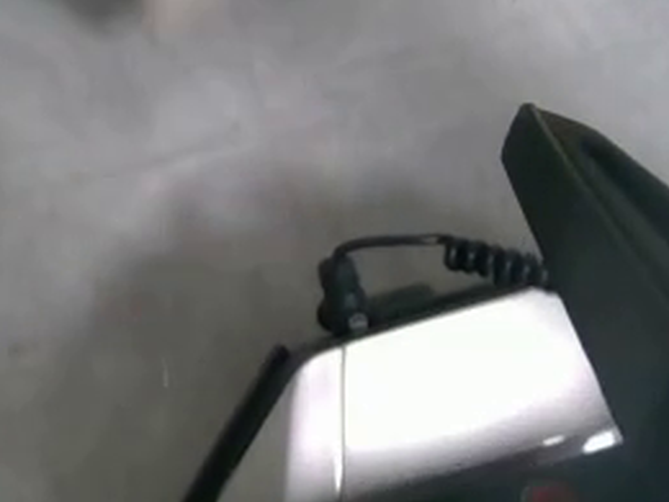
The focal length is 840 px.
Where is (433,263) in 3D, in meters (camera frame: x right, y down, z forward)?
(0.076, 0.009, 0.730)

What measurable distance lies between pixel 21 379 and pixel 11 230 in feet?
0.396

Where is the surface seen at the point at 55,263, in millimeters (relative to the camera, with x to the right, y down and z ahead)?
(-225, 11, 654)

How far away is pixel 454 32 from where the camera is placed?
0.738m

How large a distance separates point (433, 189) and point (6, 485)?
1.382 feet

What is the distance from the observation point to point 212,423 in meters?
0.682

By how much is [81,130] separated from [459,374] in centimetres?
34.6

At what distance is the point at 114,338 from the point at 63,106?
0.637 feet

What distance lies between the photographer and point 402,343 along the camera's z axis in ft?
1.736

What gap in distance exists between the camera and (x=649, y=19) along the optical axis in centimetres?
78.2

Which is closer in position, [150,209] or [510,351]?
[510,351]

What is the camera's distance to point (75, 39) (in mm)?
657

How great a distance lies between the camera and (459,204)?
28.73 inches

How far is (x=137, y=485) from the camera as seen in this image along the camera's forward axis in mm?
666

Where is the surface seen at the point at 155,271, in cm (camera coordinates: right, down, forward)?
(-14.5, 1.7, 67.3)

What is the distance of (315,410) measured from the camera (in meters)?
0.523

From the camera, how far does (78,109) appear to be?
0.659 m

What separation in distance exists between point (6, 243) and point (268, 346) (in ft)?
0.749

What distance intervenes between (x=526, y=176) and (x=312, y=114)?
0.566 metres
